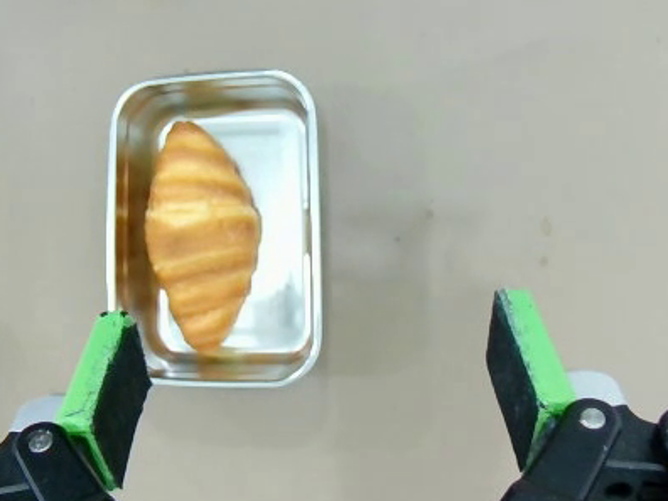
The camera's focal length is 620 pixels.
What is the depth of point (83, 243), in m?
0.41
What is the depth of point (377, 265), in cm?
38.9
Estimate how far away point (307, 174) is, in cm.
36.7
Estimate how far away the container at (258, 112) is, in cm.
36.8
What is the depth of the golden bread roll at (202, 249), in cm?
39.1
